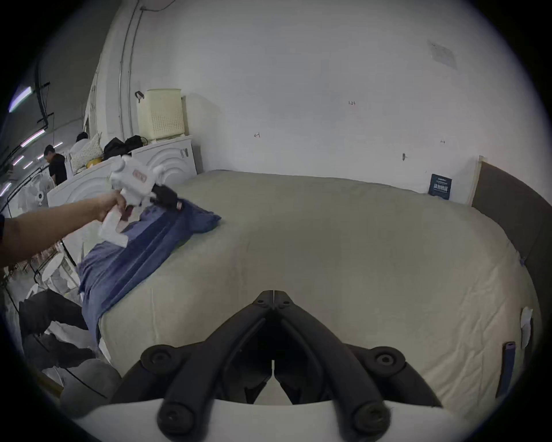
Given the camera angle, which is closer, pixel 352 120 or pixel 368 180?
pixel 352 120

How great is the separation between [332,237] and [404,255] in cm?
19.9

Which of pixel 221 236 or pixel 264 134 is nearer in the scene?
pixel 221 236

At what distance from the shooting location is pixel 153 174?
0.32 m

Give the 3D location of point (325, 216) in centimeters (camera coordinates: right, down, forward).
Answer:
(15.6, -1.4, 50.4)

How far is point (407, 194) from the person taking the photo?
2.208 feet

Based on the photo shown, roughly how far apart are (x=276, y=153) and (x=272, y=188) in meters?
0.42

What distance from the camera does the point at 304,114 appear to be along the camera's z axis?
0.87 m

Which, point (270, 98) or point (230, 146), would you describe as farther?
point (230, 146)

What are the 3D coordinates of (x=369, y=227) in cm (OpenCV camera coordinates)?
(27.8, 1.8, 43.8)

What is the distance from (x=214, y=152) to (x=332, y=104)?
1011mm

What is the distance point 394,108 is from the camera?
24.45 inches

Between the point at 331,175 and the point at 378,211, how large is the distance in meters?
0.54

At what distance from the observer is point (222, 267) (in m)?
0.34

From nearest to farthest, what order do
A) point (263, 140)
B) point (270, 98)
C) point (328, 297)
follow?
point (328, 297), point (270, 98), point (263, 140)

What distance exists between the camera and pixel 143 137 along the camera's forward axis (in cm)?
96.8

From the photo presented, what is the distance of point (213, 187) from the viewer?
842 mm

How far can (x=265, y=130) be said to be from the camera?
40.05 inches

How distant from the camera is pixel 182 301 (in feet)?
0.84

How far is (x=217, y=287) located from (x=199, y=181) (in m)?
0.89

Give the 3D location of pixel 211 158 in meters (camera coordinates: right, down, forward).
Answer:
(-0.575, -0.562, 1.323)

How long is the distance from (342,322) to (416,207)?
643 mm

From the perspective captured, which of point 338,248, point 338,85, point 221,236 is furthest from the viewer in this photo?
point 338,85
